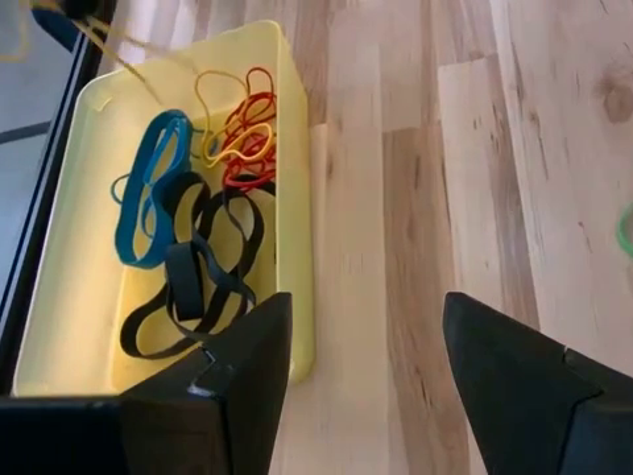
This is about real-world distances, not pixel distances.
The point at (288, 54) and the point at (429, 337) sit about 22.4cm from each other.
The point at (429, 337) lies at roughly 25.7cm from the camera.
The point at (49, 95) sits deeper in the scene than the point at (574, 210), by 194.5cm.
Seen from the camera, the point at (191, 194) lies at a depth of 35.5cm.
